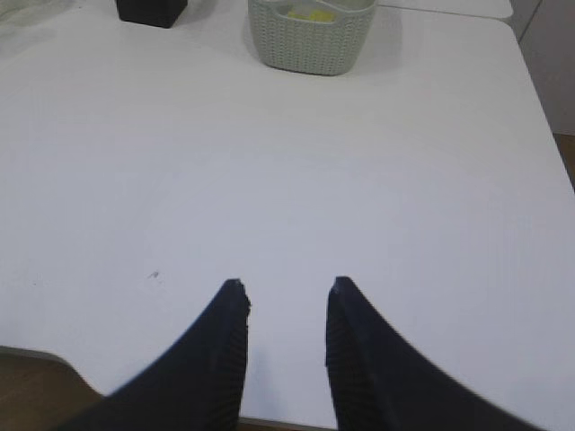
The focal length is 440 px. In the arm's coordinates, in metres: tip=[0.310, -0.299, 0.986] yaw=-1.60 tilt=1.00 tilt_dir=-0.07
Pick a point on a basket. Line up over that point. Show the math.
Basket: at (310, 37)
Where the gripper would land: (260, 406)
Error right in the picture ≈ 0.050 m
Error up in the picture ≈ 0.383 m
Picture right, in the arm's axes = (cos(yaw), sin(yaw)) = (cos(-1.60), sin(-1.60)) = (-0.029, -1.000)
Picture up, in the arm's axes = (-sin(yaw), cos(yaw)) = (1.000, -0.029)
Move = error right × picture right + error up × picture up = 0.050 × (-0.029, -1.000) + 0.383 × (1.000, -0.029) = (0.382, -0.061) m
Target = tip + move = (0.310, -0.299) + (0.382, -0.061) = (0.692, -0.360) m
Length of the move = √(0.382² + (-0.061)²) = 0.387 m
Lined up before the move (within 0.02 m)? 0.387 ≥ 0.02, so no
